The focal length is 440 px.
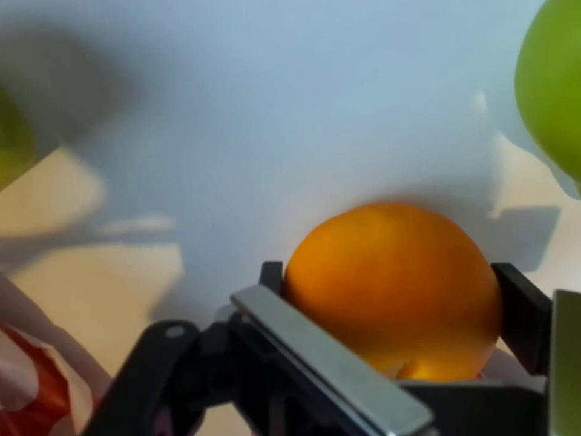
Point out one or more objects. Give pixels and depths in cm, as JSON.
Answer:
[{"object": "bag", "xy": [6, 364], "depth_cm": 16.4}]

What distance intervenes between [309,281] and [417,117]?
68 mm

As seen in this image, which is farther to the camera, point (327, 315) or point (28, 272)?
point (28, 272)

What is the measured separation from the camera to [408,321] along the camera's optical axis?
0.125 m

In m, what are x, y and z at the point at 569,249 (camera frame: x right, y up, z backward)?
(0.122, -0.014, -0.190)

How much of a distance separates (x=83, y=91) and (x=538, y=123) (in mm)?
136

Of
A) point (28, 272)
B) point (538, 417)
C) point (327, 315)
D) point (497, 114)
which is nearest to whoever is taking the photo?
point (538, 417)

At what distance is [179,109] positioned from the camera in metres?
0.146

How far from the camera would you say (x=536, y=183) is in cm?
17.0

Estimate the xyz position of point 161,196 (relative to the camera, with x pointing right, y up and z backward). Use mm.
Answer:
(-47, 8, -164)

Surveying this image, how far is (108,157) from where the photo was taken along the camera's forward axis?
155 millimetres

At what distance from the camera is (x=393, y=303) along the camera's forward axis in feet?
0.413

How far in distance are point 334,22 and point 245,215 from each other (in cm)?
7.6

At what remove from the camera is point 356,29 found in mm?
135

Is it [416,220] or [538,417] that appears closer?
[538,417]

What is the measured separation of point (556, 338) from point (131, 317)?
164mm

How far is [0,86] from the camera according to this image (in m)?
0.139

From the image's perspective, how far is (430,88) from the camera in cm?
14.6
